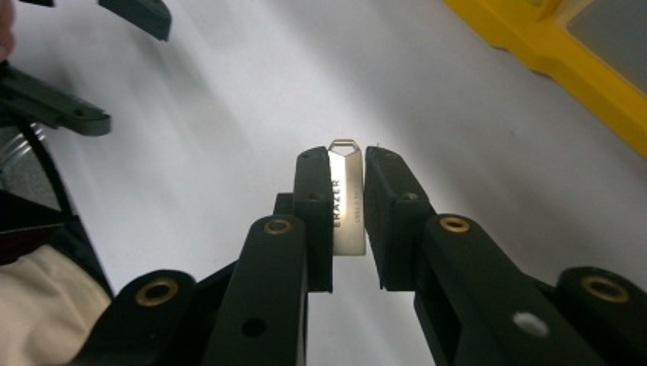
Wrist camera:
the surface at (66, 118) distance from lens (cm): 15
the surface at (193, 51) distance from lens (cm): 24
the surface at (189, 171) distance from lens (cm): 22
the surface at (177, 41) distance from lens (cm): 24
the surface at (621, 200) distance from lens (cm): 16
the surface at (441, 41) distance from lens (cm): 20
